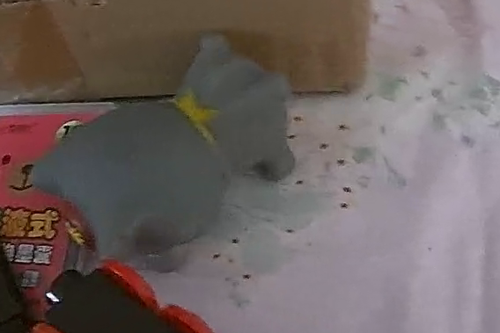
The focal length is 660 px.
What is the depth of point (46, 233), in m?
0.200
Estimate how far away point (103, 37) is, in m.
0.197
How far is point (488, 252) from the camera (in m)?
0.200
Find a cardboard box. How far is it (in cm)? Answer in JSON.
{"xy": [20, 4], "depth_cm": 18.2}
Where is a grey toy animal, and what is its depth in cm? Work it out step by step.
Location: (147, 171)
Endpoints: (88, 226), (276, 74)
Span in pixels = √((276 − 88)² + (226 − 74)²) = 242 px
Real span ≈ 6.8 cm
Distance = focal length × real span ÷ span in pixels = 660 × 6.8 ÷ 242 = 18.5 cm
